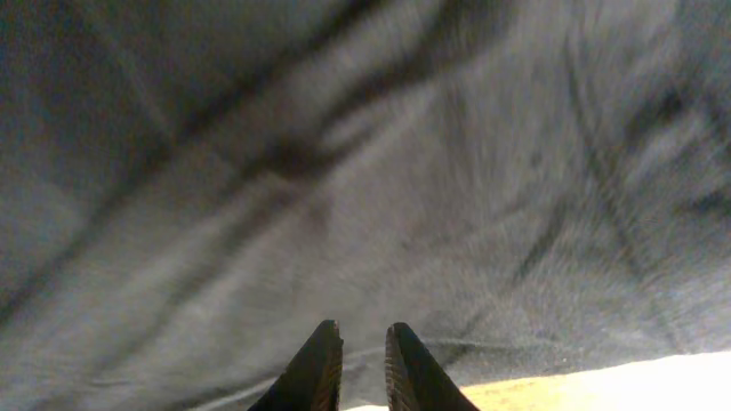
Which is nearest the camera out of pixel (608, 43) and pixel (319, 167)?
pixel (608, 43)

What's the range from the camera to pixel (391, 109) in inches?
4.6

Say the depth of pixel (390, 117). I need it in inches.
4.6

